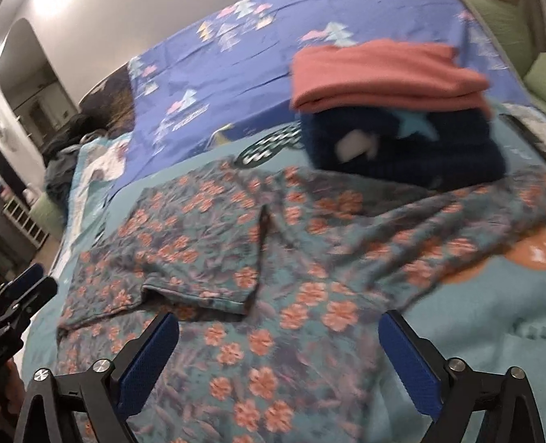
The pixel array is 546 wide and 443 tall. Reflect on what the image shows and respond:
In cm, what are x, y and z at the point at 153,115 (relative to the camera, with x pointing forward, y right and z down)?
(93.6, -52.0, -47.0)

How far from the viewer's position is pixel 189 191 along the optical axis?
34.2 centimetres

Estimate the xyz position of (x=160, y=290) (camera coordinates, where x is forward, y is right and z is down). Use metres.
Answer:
(0.216, -0.108, 0.064)

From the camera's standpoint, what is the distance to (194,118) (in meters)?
0.743

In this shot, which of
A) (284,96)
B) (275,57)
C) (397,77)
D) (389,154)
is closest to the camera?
(397,77)

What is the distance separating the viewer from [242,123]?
1.945 feet

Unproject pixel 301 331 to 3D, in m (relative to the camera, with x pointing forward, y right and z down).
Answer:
(0.150, 0.018, 0.071)

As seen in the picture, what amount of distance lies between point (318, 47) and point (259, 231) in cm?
30.9

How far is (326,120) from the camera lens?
0.192 meters

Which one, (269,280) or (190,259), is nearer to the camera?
(269,280)

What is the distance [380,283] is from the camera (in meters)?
0.149

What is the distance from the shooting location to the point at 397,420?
0.091m

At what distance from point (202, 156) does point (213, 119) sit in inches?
10.29

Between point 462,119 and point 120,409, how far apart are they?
0.911 ft

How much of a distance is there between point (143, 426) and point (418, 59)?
1.298 feet

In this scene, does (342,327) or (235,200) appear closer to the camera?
(342,327)

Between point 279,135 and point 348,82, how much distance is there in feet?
0.724

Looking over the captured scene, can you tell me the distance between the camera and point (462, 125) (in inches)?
6.34

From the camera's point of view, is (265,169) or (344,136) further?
(265,169)

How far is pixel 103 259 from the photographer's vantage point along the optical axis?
33.1 cm

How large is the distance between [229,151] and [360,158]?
0.267m

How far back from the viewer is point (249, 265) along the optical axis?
21.0 centimetres

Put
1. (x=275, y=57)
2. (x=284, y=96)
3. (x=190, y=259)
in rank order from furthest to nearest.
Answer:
1. (x=275, y=57)
2. (x=284, y=96)
3. (x=190, y=259)
